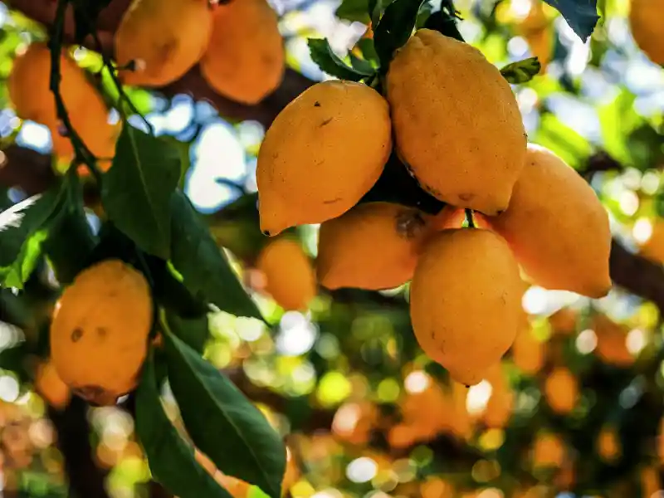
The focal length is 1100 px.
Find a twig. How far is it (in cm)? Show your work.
Position in the image: (119, 82)
Edge pixels: (91, 26), (152, 134)
Size in pixels = sqrt((152 - 91)**2 + (134 - 26)**2) = 124 px
Physical size ~ 7.4 cm
Depth = focal length * physical size / size in pixels = 1100 * 7.4 / 124 = 65.6 cm
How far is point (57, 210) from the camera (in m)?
0.659
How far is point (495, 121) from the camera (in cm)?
48.4
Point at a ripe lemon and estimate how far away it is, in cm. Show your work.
Position in the image: (455, 122)
Edge pixels: (415, 34), (496, 212)
Size in pixels = sqrt((496 - 415)**2 + (212 - 34)**2) = 196 px
Physical size ~ 8.7 cm
Depth = focal length * physical size / size in pixels = 1100 * 8.7 / 196 = 48.8 cm
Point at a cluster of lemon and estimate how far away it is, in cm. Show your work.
Position in the image: (458, 173)
Edge pixels: (294, 101), (602, 295)
Size in pixels = sqrt((602 - 294)**2 + (295 - 101)**2) = 364 px
Physical size ~ 16.6 cm
Depth = focal length * physical size / size in pixels = 1100 * 16.6 / 364 = 50.2 cm
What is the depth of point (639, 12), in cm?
58.8
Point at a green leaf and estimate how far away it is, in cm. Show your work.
Position in the image: (143, 189)
Edge pixels: (138, 129), (146, 251)
Size in pixels = sqrt((146 - 138)**2 + (251 - 129)**2) = 122 px
Physical size ~ 6.6 cm
Depth = focal length * physical size / size in pixels = 1100 * 6.6 / 122 = 59.5 cm
